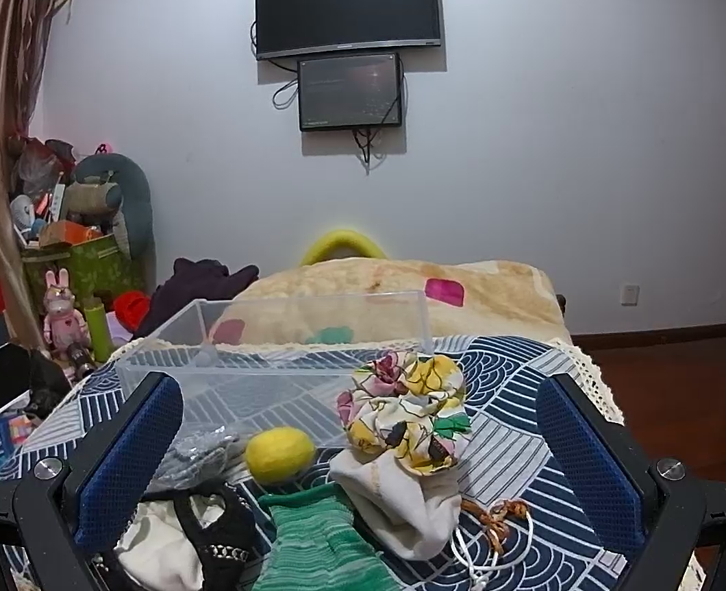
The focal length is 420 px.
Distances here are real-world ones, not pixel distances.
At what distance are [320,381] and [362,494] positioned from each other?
0.297 ft

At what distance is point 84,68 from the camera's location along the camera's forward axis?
5.180 ft

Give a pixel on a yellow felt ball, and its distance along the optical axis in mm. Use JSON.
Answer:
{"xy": [281, 454], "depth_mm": 259}

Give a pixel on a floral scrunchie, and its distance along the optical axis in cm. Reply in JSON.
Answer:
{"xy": [403, 417], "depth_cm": 23.4}

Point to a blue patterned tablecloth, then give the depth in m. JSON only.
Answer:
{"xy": [520, 574], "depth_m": 0.183}

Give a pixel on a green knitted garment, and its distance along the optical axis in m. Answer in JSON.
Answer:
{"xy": [320, 567], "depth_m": 0.179}

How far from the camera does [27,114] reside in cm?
154.3

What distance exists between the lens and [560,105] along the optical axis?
4.708 feet

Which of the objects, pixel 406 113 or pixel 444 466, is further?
pixel 406 113

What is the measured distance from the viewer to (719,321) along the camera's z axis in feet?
5.38

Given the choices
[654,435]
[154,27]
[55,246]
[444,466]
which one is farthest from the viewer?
[154,27]

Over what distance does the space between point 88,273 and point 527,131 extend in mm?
1845

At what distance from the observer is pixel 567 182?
1.54 meters

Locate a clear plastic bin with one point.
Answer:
[272,355]

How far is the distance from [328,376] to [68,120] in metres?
2.25

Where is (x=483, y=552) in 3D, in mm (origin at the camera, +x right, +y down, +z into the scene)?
(69, 149, 206)

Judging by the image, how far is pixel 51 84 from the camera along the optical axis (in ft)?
5.30

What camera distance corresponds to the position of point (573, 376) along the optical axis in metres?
0.36

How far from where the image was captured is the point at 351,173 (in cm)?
163.6

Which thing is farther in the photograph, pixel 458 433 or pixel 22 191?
pixel 22 191

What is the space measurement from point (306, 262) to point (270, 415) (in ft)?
4.83

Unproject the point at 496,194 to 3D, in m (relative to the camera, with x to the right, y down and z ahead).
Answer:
(0.533, -0.394, 1.592)

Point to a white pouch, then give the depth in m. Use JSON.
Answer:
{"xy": [409, 499], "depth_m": 0.203}
